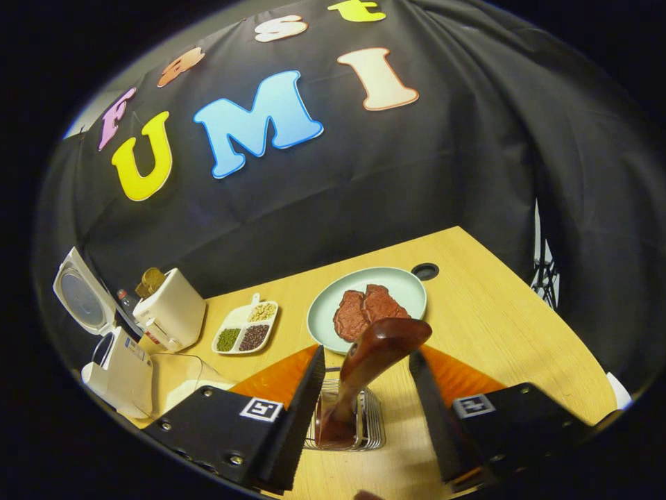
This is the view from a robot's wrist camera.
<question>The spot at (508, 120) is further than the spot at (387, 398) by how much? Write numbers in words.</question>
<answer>Fifteen centimetres</answer>
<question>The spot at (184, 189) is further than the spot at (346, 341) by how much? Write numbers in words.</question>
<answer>Twenty-seven centimetres</answer>
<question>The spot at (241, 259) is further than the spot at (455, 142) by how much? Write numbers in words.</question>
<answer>Twenty centimetres</answer>
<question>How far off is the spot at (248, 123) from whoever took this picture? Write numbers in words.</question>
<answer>Fifty centimetres</answer>
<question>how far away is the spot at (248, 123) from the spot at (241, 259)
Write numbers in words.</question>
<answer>Forty-five centimetres</answer>
